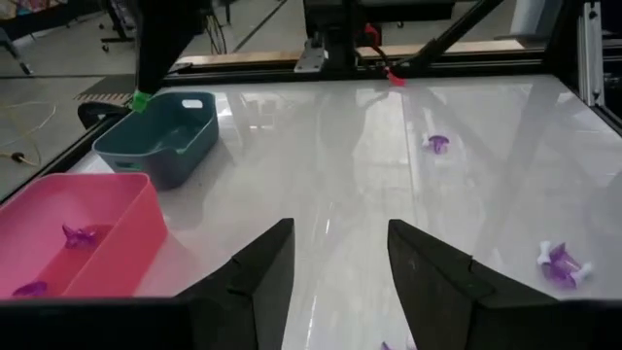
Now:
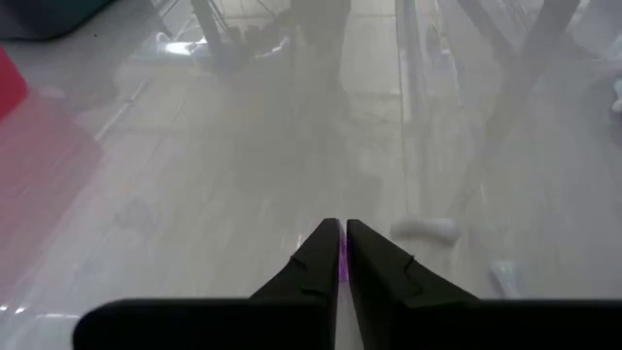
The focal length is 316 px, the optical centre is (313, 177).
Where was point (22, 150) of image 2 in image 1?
[177, 280]
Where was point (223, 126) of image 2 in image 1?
[301, 267]
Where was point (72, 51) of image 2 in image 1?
[187, 198]
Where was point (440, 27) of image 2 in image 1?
[433, 190]
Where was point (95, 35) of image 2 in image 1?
[200, 185]
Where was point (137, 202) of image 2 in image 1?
hidden
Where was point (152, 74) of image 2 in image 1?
[247, 222]
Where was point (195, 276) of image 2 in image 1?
out of view
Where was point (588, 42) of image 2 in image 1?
[527, 205]
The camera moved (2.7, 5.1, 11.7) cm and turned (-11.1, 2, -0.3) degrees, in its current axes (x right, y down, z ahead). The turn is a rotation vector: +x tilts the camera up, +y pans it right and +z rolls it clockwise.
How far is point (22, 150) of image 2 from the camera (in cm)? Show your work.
Match in image 1: (177, 280)
Lens distortion: small
With the camera's turn undone = (177, 280) rotated by (11.1, -2, 0.3) degrees = (169, 216)
Disparity in x = 169 - 22 = 147 px
Pixels from centre = 169 - 313 = -144 px
Depth = (focal length * move right - pixels from centre * move ahead) / disparity = (316 * 2.7 - (-144) * 11.7) / 147 = (853.2 - (-1684.8)) / 147 = 2538 / 147 = 17.3 cm
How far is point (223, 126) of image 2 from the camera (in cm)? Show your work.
Match in image 1: (301, 267)
Lens distortion: small
With the camera's turn undone = (301, 267) rotated by (11.1, -2, 0.3) degrees = (290, 204)
Disparity in y = 204 - 126 = 78 px
Pixels from centre = 204 - 177 = 27 px
Depth = (focal length * move down - pixels from centre * move ahead) / disparity = (316 * 5.1 - 27 * 11.7) / 78 = (1611.6 - 315.9) / 78 = 1295.7 / 78 = 16.6 cm
